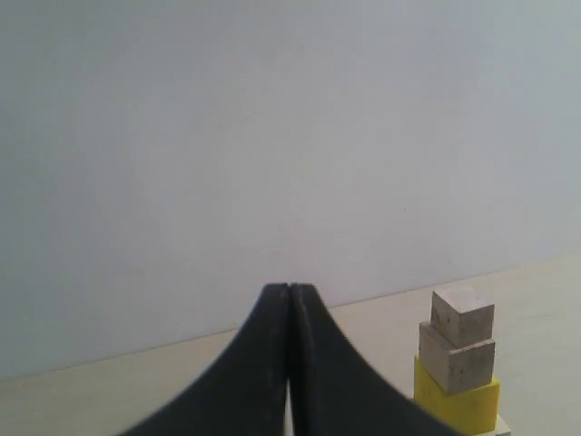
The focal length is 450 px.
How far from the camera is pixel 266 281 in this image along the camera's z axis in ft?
2.42

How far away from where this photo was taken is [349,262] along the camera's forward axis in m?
0.77

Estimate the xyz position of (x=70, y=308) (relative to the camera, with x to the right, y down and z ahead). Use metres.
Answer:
(-0.325, 0.164, 0.671)

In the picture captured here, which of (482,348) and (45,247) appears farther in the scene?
(45,247)

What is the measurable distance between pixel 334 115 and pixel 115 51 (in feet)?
1.01

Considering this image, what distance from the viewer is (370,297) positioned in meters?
0.80

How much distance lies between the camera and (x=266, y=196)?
0.68 metres

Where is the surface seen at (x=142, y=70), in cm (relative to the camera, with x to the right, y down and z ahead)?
(-18.9, -16.4, 58.1)

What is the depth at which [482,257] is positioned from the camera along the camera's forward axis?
2.734 ft

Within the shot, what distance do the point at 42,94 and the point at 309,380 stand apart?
1.973 feet

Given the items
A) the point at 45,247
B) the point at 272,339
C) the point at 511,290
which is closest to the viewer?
the point at 272,339

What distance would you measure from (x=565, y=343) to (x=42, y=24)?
0.82 m

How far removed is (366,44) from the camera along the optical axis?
64.1 centimetres

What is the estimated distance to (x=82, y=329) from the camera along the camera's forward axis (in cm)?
68.8

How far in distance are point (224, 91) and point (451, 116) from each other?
362 mm

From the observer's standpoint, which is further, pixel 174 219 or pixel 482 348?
pixel 174 219

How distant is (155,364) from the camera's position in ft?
2.28

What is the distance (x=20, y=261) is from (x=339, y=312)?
1.628 ft

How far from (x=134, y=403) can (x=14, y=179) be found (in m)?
0.34

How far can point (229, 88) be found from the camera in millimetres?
615

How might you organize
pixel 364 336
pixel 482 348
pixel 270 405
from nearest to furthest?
pixel 270 405 < pixel 482 348 < pixel 364 336

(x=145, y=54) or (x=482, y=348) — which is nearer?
(x=482, y=348)

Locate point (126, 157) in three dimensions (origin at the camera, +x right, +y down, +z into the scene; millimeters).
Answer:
(-222, -55, 614)
